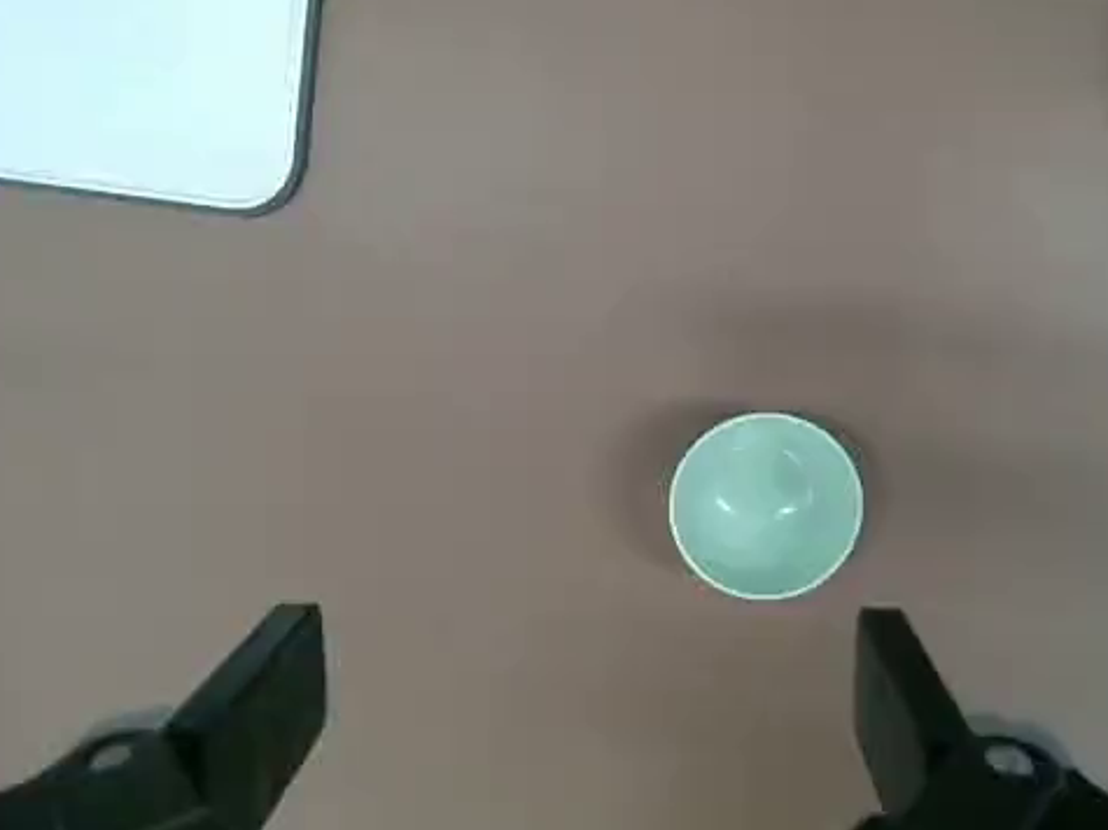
### Could a parallel gripper set to 20 centimeters close around the small green bowl? Yes or no?
Yes

### Depth of the small green bowl from the viewer? No need to be exact.
I'd say 60 centimeters.

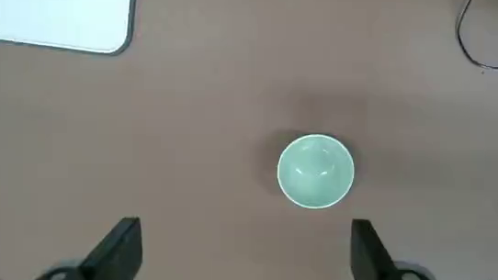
### Depth of the small green bowl from the viewer? No need to be exact.
I'd say 59 centimeters.

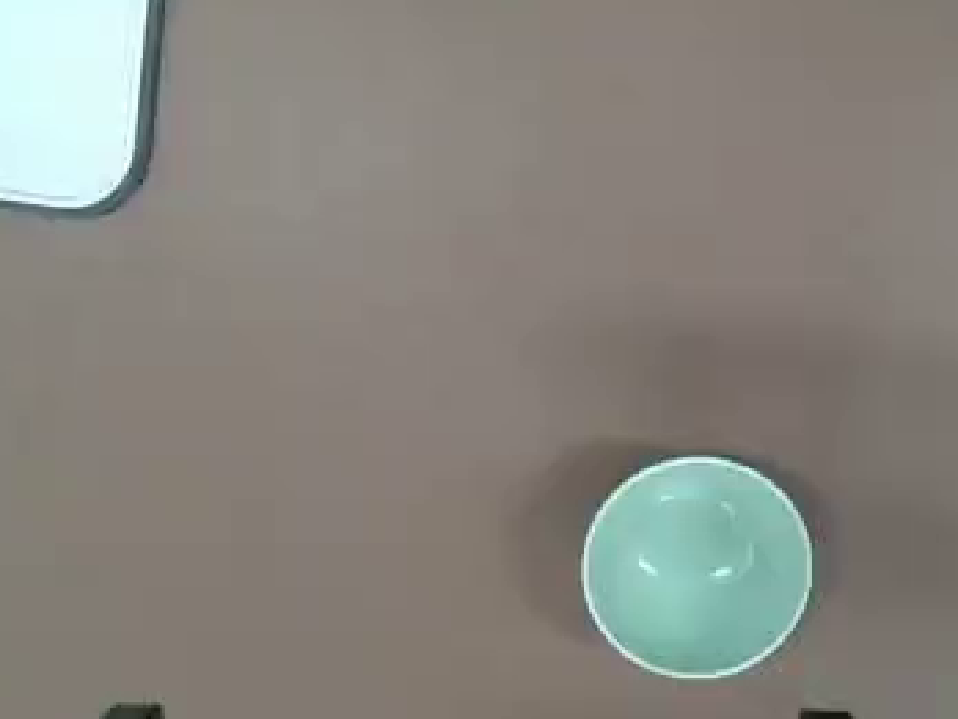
### Depth of the small green bowl from the viewer? No need to be exact.
I'd say 59 centimeters.

